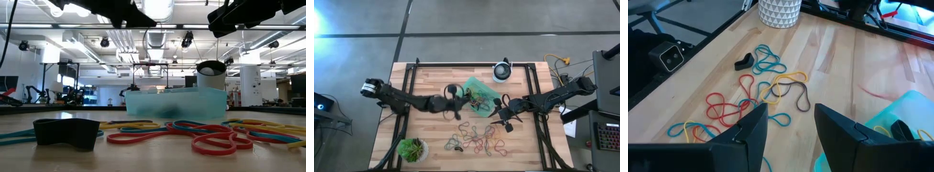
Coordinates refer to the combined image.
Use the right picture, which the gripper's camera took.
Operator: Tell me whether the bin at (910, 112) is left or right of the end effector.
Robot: Pretty sure it's right.
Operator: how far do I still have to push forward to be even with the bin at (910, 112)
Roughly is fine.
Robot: 8 in more.
